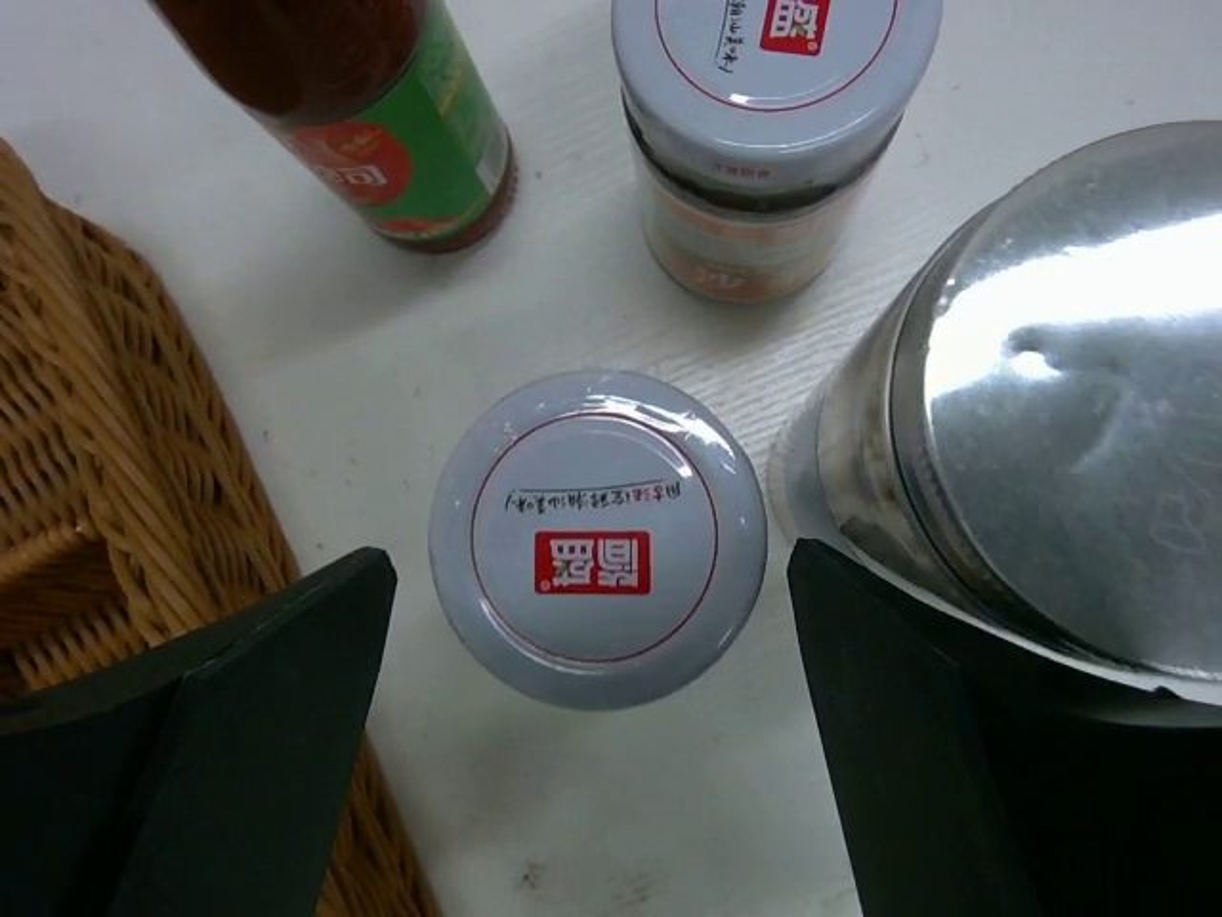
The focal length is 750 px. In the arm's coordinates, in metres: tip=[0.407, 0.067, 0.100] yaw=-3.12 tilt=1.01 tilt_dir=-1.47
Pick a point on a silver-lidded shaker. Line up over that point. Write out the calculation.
Silver-lidded shaker: at (1070, 438)
Spot straight below the gripper: (589, 562)
Offset right in the picture ≈ 0.063 m
Offset up in the picture ≈ 0.013 m
Picture right, in the arm's axes = (cos(yaw), sin(yaw)) = (cos(-3.12), sin(-3.12)) = (-1.000, -0.022)
Picture up, in the arm's axes = (-sin(yaw), cos(yaw)) = (0.022, -1.000)
Move = offset right * picture right + offset up * picture up = 0.063 * (-1.000, -0.022) + 0.013 * (0.022, -1.000) = (-0.063, -0.014) m
Goal = tip + move = (0.407, 0.067) + (-0.063, -0.014) = (0.344, 0.053) m
Distance to move = sqrt((-0.063)^2 + (-0.014)^2) = 0.065 m
Lined up to begin with (within 0.02 m)? 0.065 >= 0.02, so no
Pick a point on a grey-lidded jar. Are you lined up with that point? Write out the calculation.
Grey-lidded jar: at (598, 539)
Spot straight below the gripper: (589, 562)
Offset right in the picture ≈ 0.004 m
Offset up in the picture ≈ 0.004 m
Picture right, in the arm's axes = (cos(yaw), sin(yaw)) = (cos(-3.12), sin(-3.12)) = (-1.000, -0.022)
Picture up, in the arm's axes = (-sin(yaw), cos(yaw)) = (0.022, -1.000)
Move = offset right * picture right + offset up * picture up = 0.004 * (-1.000, -0.022) + 0.004 * (0.022, -1.000) = (-0.004, -0.004) m
Goal = tip + move = (0.407, 0.067) + (-0.004, -0.004) = (0.403, 0.063) m
Distance to move = sqrt((-0.004)^2 + (-0.004)^2) = 0.006 m
Lined up (within 0.02 m)? 0.006 < 0.02, so yes
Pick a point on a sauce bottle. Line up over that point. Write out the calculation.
Sauce bottle: at (373, 115)
Spot straight below the gripper: (589, 562)
Offset right in the picture ≈ -0.046 m
Offset up in the picture ≈ 0.098 m
Picture right, in the arm's axes = (cos(yaw), sin(yaw)) = (cos(-3.12), sin(-3.12)) = (-1.000, -0.022)
Picture up, in the arm's axes = (-sin(yaw), cos(yaw)) = (0.022, -1.000)
Move = offset right * picture right + offset up * picture up = -0.046 * (-1.000, -0.022) + 0.098 * (0.022, -1.000) = (0.048, -0.097) m
Goal = tip + move = (0.407, 0.067) + (0.048, -0.097) = (0.455, -0.030) m
Distance to move = sqrt(0.048^2 + (-0.097)^2) = 0.108 m
Lined up to begin with (within 0.02 m)? 0.108 >= 0.02, so no
